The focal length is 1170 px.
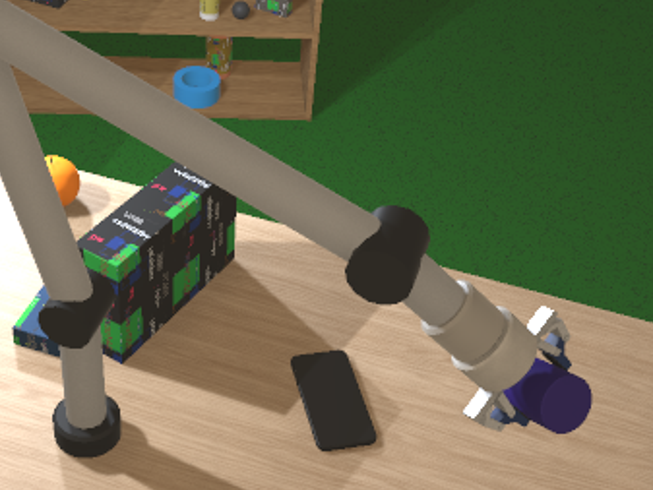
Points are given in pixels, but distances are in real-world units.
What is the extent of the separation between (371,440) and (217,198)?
33.8 centimetres

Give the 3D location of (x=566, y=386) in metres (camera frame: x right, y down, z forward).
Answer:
(0.202, 0.119, 0.980)

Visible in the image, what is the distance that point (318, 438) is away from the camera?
1267 mm

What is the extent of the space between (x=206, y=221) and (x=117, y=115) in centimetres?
46.4

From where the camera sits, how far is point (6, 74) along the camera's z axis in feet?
3.17

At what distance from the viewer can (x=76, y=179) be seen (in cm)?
150.8

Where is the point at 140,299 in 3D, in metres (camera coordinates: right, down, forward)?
(-0.209, 0.061, 1.308)

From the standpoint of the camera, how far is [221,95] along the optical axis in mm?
2961

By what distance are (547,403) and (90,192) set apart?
2.614 feet

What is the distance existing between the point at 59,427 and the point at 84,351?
0.12 m

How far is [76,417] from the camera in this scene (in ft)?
3.95

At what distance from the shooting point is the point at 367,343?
1.39 metres

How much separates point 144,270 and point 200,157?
402mm

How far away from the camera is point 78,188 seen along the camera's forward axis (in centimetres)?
151.7

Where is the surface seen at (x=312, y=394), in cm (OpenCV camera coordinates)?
(-1.5, 16.9, 131.5)

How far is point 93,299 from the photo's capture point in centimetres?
111.0

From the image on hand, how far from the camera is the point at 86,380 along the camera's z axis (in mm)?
1166
